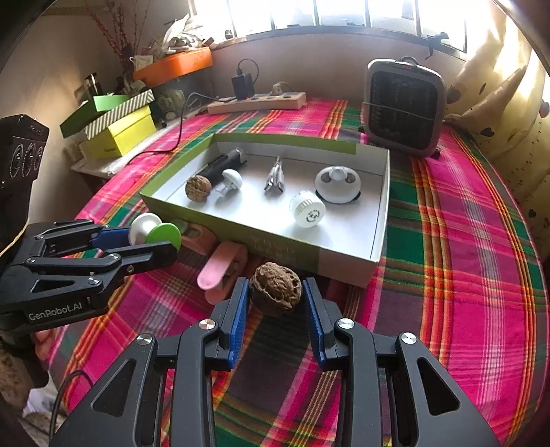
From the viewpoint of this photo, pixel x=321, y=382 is 10.3 centimeters away.
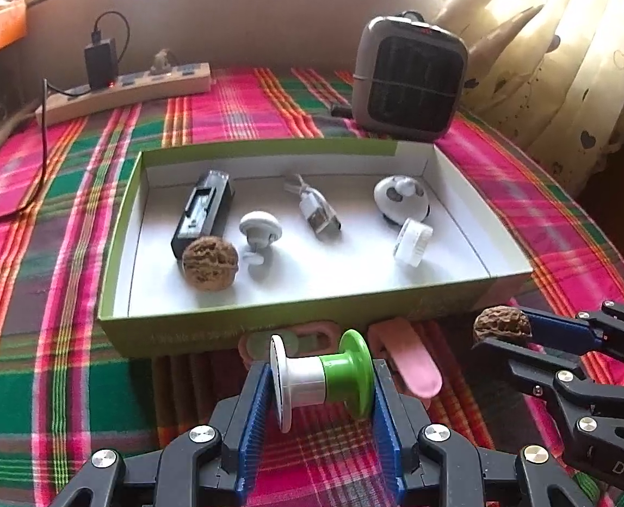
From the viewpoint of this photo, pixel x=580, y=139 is 64.3 centimeters away.
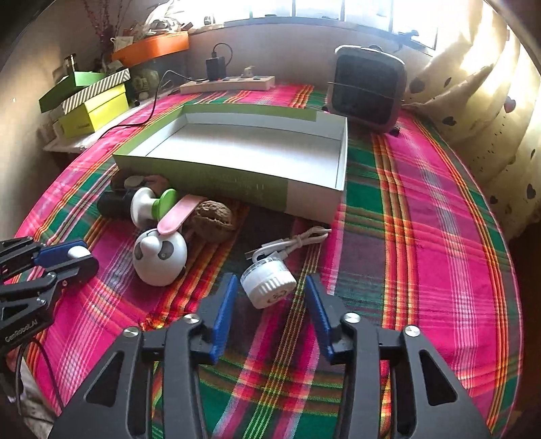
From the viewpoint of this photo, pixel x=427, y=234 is 15.0 centimeters away.
